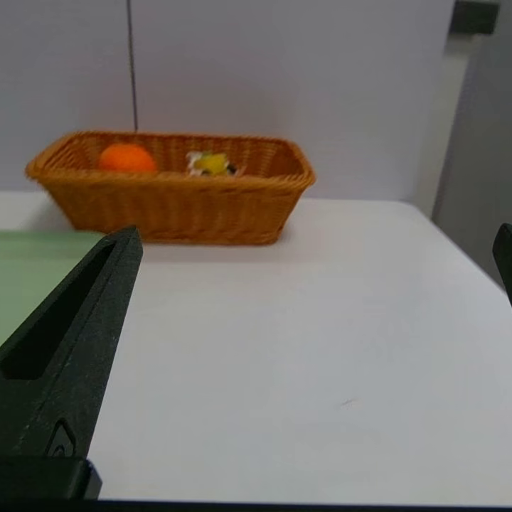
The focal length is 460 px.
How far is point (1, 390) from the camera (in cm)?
6.9
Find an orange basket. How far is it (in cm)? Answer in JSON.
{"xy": [230, 210], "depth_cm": 47.9}
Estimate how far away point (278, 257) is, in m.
0.497
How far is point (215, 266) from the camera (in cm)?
46.7
